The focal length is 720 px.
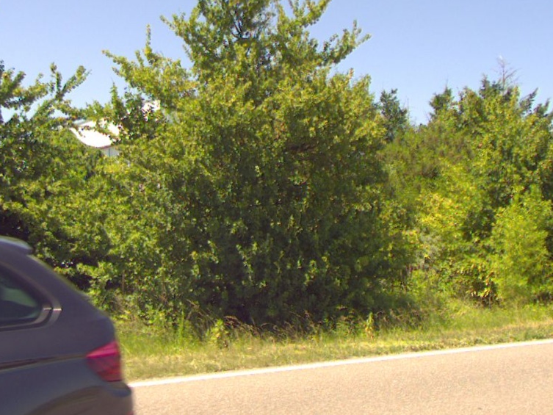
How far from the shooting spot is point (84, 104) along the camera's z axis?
16753 mm

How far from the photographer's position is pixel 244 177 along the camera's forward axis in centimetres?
1328

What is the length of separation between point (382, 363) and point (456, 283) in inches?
520

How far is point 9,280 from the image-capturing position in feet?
9.84

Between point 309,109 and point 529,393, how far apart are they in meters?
6.81

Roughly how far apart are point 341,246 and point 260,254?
7.82ft

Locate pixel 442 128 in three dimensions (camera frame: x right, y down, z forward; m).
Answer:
(5.34, -2.51, 25.83)

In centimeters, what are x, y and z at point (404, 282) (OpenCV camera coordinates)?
(290, 170, 1799)

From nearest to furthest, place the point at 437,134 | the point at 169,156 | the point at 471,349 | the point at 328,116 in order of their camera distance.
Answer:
1. the point at 471,349
2. the point at 169,156
3. the point at 328,116
4. the point at 437,134

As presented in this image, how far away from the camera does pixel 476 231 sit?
21536 millimetres

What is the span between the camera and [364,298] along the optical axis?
46.2 ft

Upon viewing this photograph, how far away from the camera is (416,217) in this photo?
22098 millimetres

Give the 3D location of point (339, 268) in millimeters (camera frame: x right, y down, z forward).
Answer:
(1110, 1101, 13969)

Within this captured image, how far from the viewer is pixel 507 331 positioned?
11312 millimetres

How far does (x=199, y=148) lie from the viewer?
1292 cm

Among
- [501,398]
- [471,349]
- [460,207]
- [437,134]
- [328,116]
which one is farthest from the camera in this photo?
[437,134]

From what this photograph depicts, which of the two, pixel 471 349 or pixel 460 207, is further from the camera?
pixel 460 207

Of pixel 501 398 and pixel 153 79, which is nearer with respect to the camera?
pixel 501 398

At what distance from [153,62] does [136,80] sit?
0.75m

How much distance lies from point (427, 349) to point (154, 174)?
17.9 ft

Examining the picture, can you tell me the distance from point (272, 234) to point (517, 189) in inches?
361

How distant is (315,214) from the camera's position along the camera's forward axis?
46.8 feet
